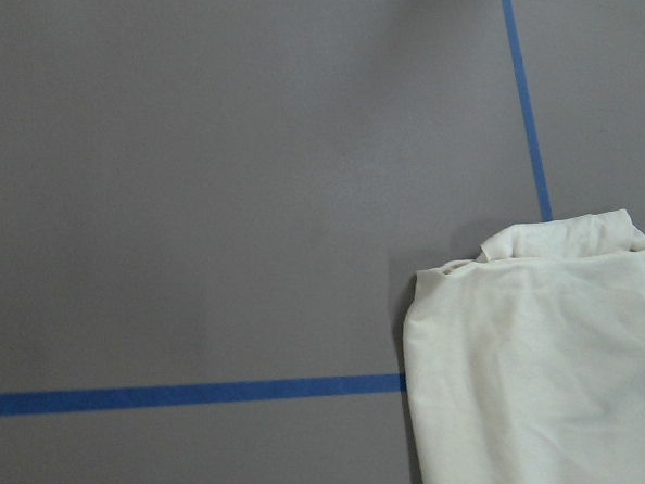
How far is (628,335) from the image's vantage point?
0.357 meters

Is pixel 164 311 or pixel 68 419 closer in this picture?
pixel 68 419

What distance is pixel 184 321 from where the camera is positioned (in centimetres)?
26.3

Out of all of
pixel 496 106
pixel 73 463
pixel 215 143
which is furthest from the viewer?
pixel 496 106

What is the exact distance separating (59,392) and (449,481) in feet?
0.698

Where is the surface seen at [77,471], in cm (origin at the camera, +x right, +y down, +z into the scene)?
(-11.2, 10.5, 23.0)

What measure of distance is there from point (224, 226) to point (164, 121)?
0.067 meters

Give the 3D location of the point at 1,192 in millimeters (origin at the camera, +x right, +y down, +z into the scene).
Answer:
(-152, -23, 242)

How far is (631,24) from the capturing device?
489 mm

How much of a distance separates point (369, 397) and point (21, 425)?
17.6 cm

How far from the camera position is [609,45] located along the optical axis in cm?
46.7

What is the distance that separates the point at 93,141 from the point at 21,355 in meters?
0.111

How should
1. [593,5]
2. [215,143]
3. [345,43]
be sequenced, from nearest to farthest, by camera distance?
[215,143]
[345,43]
[593,5]

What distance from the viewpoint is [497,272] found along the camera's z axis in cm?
33.1

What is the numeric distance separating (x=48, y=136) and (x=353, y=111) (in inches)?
7.07

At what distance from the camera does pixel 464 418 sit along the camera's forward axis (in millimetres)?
299

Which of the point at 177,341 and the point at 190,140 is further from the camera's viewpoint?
the point at 190,140

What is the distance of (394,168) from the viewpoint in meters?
0.338

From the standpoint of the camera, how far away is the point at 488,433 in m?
0.301

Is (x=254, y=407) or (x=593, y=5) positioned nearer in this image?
(x=254, y=407)

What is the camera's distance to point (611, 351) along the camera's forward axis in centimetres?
35.1

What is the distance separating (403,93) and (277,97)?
9.5 centimetres

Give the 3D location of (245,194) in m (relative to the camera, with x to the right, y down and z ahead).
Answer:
(-0.044, -0.027, 0.292)
